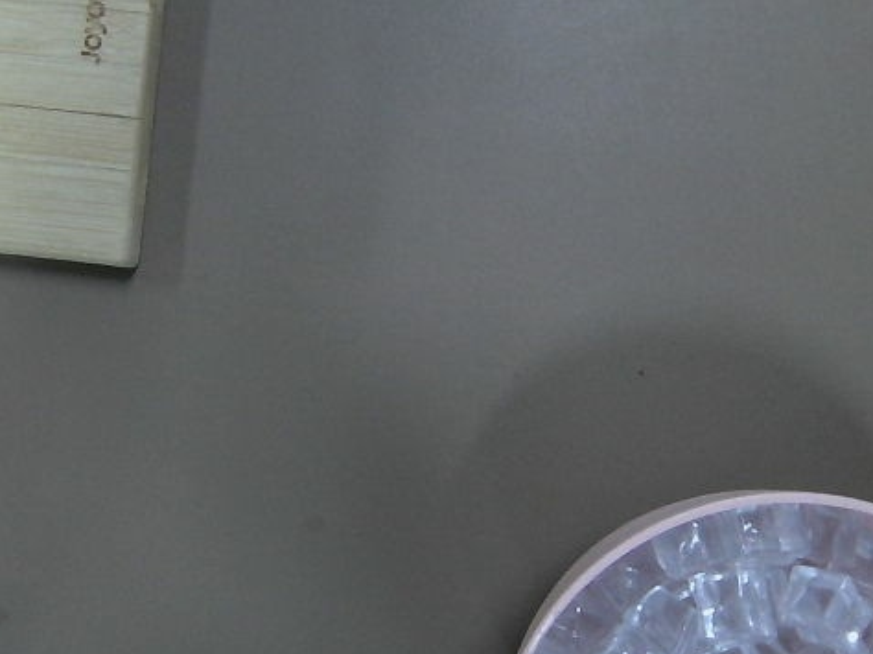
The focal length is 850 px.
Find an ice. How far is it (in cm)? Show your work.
Pixel: (735, 607)
Opposite edges: (701, 612), (770, 600)
Size in pixels = sqrt((770 - 701)^2 + (612 - 600)^2) = 70 px
Actual size: about 2.6 cm
Distance = focal length * actual size / size in pixels = 850 * 2.6 / 70 = 31.6 cm
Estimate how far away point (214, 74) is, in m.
0.380
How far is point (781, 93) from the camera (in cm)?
37.0
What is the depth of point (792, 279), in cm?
37.2
